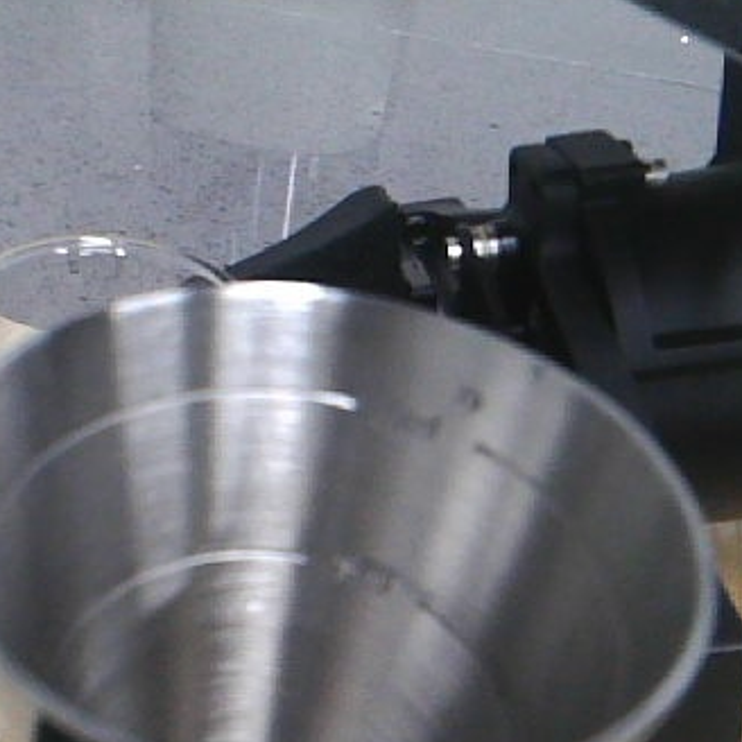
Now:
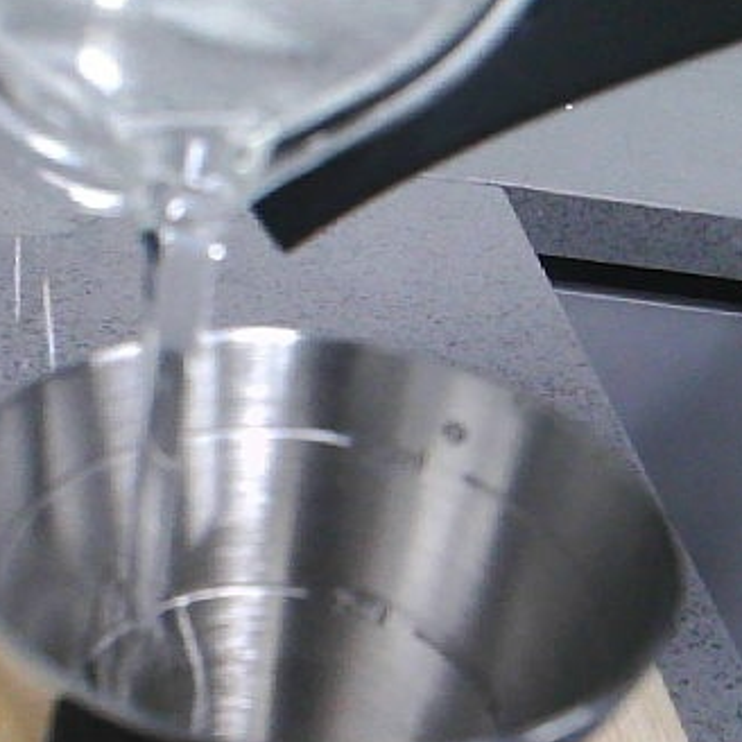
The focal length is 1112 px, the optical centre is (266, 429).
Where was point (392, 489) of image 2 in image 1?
moved
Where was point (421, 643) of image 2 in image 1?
moved
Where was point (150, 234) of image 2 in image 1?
moved
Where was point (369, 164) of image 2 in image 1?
moved
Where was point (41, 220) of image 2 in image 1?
[344, 112]
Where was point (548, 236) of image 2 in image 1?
out of view
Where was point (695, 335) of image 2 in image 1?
out of view
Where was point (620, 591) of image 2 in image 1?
on the gripper
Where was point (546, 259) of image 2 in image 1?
out of view
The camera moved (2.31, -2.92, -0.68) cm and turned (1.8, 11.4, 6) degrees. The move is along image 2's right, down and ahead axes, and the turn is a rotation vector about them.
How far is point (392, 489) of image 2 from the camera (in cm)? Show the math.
Match in image 1: it moved, so can't triangulate
Estimated depth ≈ 9.4 cm
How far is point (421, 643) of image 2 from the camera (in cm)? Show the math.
Match in image 1: it moved, so can't triangulate
Estimated depth ≈ 9.3 cm
